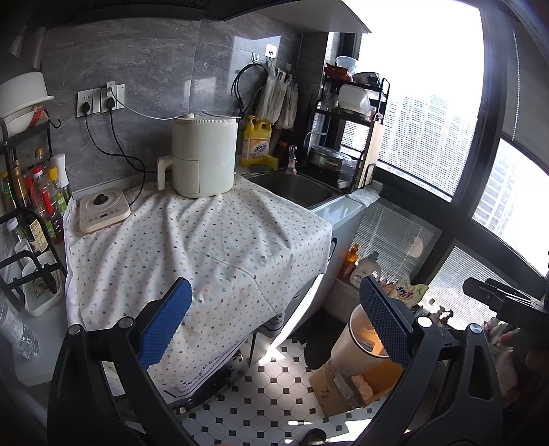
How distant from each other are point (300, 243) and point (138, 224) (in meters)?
0.446

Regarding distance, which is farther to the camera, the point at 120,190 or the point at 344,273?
the point at 344,273

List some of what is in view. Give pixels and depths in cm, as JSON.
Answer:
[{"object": "cream air fryer", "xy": [202, 158], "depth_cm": 58.9}, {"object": "dotted tablecloth", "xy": [205, 247], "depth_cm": 47.4}, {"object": "small induction cooker", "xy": [102, 209], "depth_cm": 48.0}, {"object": "yellow dish soap bottle", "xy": [257, 144], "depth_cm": 95.1}, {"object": "steel sink", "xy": [294, 189], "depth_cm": 102.6}]

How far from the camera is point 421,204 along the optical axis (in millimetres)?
871

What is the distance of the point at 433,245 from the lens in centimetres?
86.4

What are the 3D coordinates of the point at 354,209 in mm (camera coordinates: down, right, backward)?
(-40, 311, -780)

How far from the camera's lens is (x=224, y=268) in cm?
42.7

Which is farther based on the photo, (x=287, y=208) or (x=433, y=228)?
(x=433, y=228)

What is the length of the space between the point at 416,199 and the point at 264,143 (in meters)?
0.808

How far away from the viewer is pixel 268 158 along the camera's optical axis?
3.288 feet

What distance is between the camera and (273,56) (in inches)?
32.02

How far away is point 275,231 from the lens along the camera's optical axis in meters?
0.569

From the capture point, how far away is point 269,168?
3.279 ft

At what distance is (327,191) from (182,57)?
83.1 cm

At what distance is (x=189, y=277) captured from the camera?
15.24 inches

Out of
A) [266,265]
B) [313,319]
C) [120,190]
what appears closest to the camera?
[266,265]

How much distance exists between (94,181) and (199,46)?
2.085 ft

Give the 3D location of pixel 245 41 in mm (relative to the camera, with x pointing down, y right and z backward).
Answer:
(-789, -125, -679)
